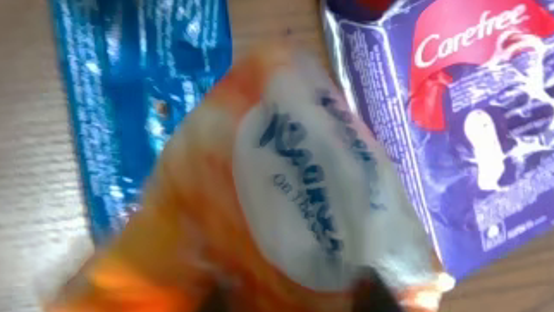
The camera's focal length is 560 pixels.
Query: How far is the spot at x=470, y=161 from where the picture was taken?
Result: 0.19 metres.
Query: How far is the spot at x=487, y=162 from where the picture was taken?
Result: 0.19 metres.
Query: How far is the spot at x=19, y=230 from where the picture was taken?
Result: 0.21 metres.
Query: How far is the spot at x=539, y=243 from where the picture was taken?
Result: 0.31 metres.
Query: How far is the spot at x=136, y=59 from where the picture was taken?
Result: 0.17 metres.
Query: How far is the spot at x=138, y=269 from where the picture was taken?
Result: 0.10 metres.
